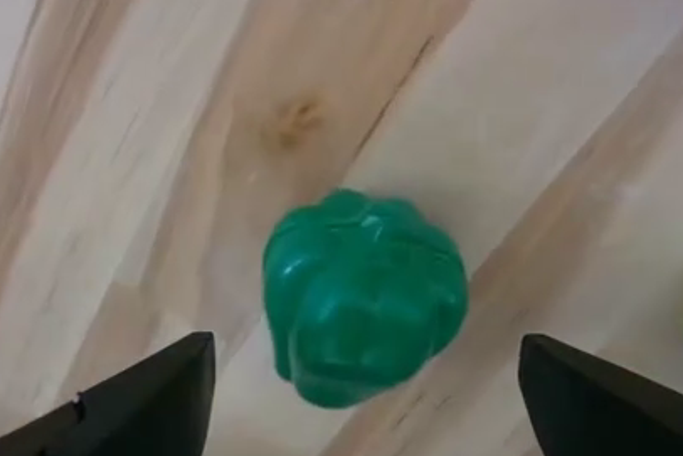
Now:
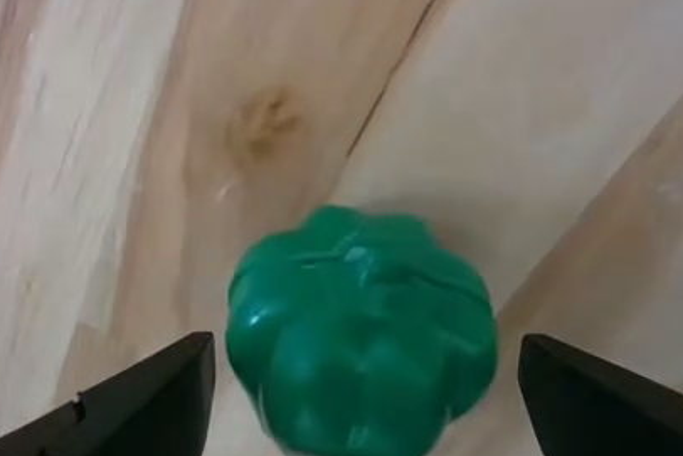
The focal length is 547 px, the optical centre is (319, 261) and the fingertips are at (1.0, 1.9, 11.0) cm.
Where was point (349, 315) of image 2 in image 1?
[364, 266]
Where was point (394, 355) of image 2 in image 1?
[397, 299]
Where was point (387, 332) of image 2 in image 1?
[393, 280]
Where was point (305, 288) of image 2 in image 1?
[330, 246]
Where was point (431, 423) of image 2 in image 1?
[420, 351]
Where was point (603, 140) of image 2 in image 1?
[550, 148]
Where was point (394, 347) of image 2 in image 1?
[398, 292]
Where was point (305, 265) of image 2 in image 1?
[331, 228]
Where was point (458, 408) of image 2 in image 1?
[438, 343]
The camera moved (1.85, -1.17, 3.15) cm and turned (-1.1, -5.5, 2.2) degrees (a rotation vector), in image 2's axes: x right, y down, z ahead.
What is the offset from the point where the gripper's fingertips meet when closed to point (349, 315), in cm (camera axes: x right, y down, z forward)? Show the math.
Match in image 1: (364, 266)
Lens distortion: small
Corrected for the turn = (364, 266) rotated by (1.1, 5.5, -2.2) degrees = (417, 253)
Parallax in x = 417 - 349 = 68 px
Pixels from centre = 417 - 319 = 98 px
Depth = (focal length * move right - pixels from centre * move ahead) / parallax = (547 * 1.85 - 98 * 3.15) / 68 = (1011.95 - 308.7) / 68 = 703.25 / 68 = 10.3 cm
Right of the camera = (x - centre x) * depth / focal length = (349 - 319) * 10.3 / 547 = 0.6 cm
Down from the camera = (y - centre y) * depth / focal length = (315 - 261) * 10.3 / 547 = 1.0 cm
Offset = (right, down, depth) - fingertips = (0.6, 1.0, 10.3) - (1.0, 1.9, 11.0) = (-0.4, -0.9, -0.7) cm
Would the fingertips close on that exact spot? maybe
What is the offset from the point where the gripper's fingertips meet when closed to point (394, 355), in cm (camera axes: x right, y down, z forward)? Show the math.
Match in image 1: (397, 299)
Lens distortion: small
Corrected for the turn = (397, 299) rotated by (1.1, 5.5, -2.2) degrees = (453, 285)
Parallax in y = 285 - 355 = -70 px
Pixels from centre = 285 - 261 = 24 px
Depth = (focal length * move down - pixels from centre * move ahead) / parallax = (547 * (-1.17) - 24 * 3.15) / (-70) = (-639.99 - 75.6) / (-70) = -715.59 / (-70) = 10.2 cm
Right of the camera = (x - centre x) * depth / focal length = (394 - 319) * 10.2 / 547 = 1.4 cm
Down from the camera = (y - centre y) * depth / focal length = (355 - 261) * 10.2 / 547 = 1.8 cm
Offset = (right, down, depth) - fingertips = (1.4, 1.8, 10.2) - (1.0, 1.9, 11.0) = (0.4, -0.1, -0.8) cm
Would the fingertips close on that exact spot? yes
